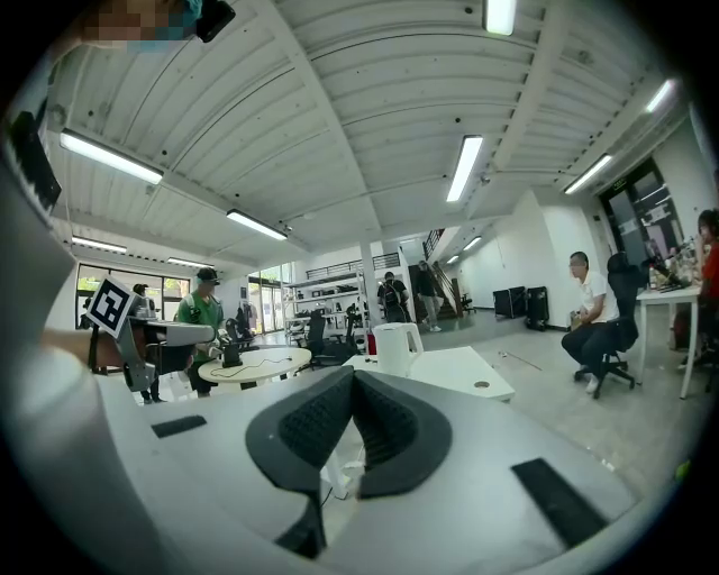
> What's the range from the camera to the kettle at (393,348)?
(A) 0.33 m (B) 0.66 m
B
> farther from camera: pixel (336,257) or pixel (274,137)?
(A) pixel (274,137) (B) pixel (336,257)
B
> When you look at this photo, can you tell me which of the two, pixel (481,352) or pixel (326,230), is positioned farther away from the camera that took it?
(A) pixel (326,230) (B) pixel (481,352)
A
